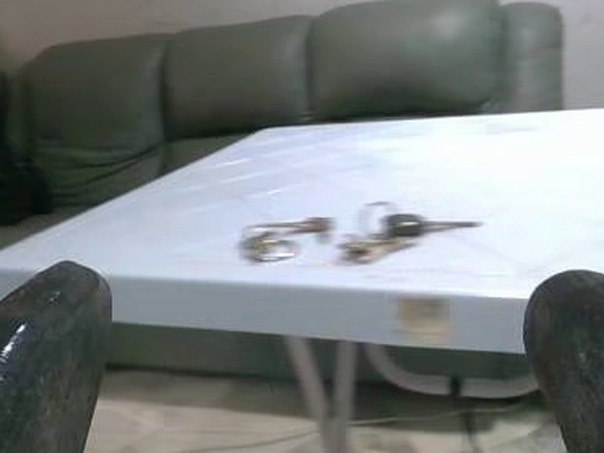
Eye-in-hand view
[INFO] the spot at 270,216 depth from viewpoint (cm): 61.4
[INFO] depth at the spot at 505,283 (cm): 41.8
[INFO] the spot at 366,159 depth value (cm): 83.6
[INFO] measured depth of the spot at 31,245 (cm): 58.9
